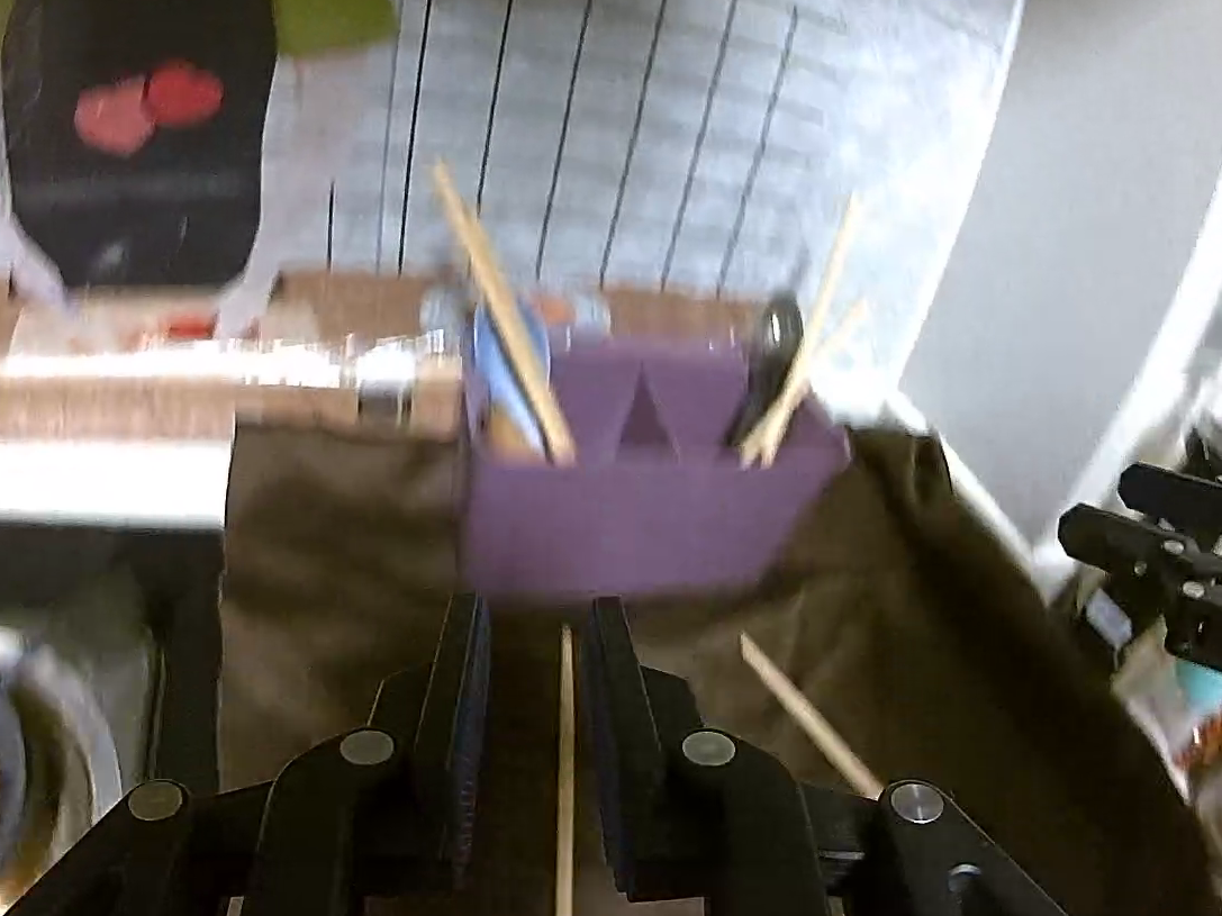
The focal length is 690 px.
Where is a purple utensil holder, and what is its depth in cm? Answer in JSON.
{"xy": [654, 513], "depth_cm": 31.9}
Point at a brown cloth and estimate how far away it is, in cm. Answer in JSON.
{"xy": [893, 608], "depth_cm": 37.1}
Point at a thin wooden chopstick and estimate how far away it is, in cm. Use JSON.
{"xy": [468, 228], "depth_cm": 29.3}
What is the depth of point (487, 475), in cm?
29.3
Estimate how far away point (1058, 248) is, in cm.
34.1
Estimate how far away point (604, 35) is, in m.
0.322
